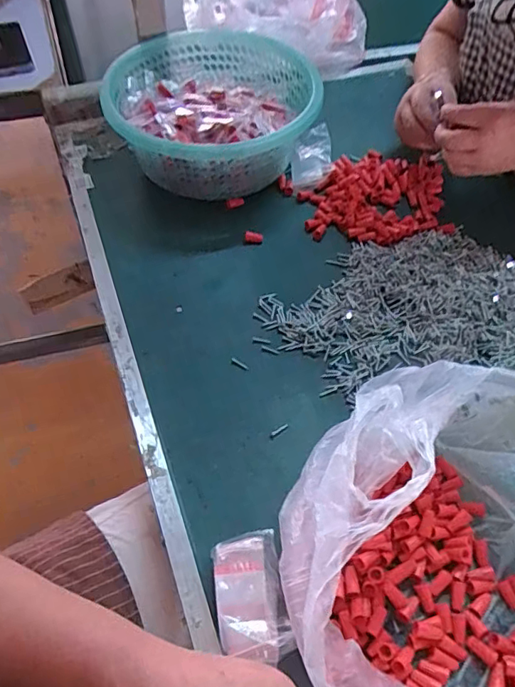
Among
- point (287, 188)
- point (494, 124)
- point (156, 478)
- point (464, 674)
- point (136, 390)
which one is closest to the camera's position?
point (464, 674)

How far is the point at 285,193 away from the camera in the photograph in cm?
72.7

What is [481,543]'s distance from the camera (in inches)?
17.64

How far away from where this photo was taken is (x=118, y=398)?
136.2 cm

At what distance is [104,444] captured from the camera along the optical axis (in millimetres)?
1326

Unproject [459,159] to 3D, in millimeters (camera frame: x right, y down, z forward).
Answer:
(240, -217, 650)

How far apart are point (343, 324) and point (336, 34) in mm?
567

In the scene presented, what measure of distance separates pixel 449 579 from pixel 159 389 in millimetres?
325

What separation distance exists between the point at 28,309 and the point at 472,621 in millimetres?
1358

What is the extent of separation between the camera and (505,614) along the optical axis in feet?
1.382

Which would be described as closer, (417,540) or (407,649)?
(407,649)

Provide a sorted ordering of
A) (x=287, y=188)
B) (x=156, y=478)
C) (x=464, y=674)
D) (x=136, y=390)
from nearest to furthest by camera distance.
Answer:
(x=464, y=674), (x=156, y=478), (x=136, y=390), (x=287, y=188)

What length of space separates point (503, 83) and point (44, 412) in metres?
1.189

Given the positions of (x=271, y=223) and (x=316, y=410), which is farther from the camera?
(x=271, y=223)

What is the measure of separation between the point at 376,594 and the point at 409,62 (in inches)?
34.55

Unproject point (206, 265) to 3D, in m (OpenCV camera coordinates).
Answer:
(-0.063, -0.094, 0.649)

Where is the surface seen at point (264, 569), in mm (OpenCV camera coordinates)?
(6, 187, 424)

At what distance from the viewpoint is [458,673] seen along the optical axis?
0.393 metres

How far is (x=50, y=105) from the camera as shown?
809 millimetres

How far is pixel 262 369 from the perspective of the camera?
56.0 cm

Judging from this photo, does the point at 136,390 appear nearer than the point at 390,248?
Yes

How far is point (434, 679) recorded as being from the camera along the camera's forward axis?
0.384 meters

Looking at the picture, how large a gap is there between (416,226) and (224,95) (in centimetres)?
30.2
